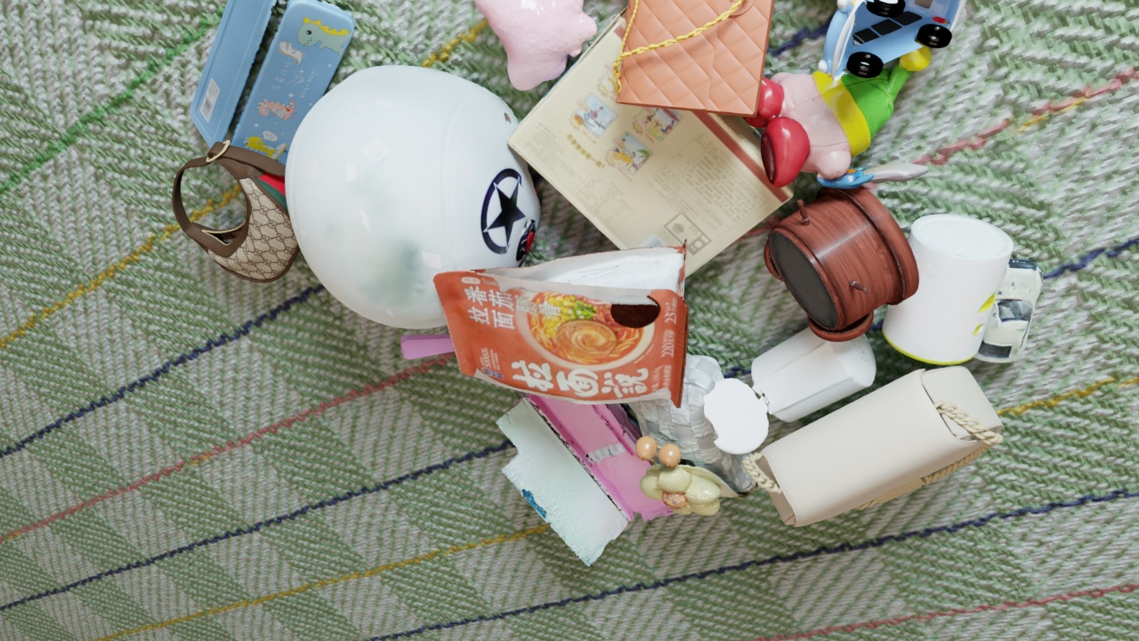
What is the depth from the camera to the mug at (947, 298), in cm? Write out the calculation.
Edges: (967, 216), (925, 362)
True size across the line of sight ≈ 13.2 cm
Apparent size = sqrt((967 - 925)^2 + (362 - 216)^2) = 152 px
Focal length ≈ 820 px
Depth = focal length * true size / apparent size = 820 * 13.2 / 152 = 71.2 cm
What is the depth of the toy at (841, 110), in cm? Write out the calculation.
Edges: (758, 100), (929, 64)
True size across the line of sight ≈ 13.6 cm
Apparent size = sqrt((929 - 758)^2 + (100 - 64)^2) = 175 px
Depth = focal length * true size / apparent size = 820 * 13.6 / 175 = 63.7 cm
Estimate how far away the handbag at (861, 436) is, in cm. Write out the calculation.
Edges: (772, 500), (986, 395)
True size across the line of sight ≈ 22.2 cm
Apparent size = sqrt((986 - 772)^2 + (500 - 395)^2) = 238 px
Depth = focal length * true size / apparent size = 820 * 22.2 / 238 = 76.5 cm
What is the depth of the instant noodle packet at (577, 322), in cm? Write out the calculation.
Edges: (452, 344), (688, 325)
True size across the line of sight ≈ 21.8 cm
Apparent size = sqrt((688 - 452)^2 + (344 - 325)^2) = 237 px
Depth = focal length * true size / apparent size = 820 * 21.8 / 237 = 75.4 cm
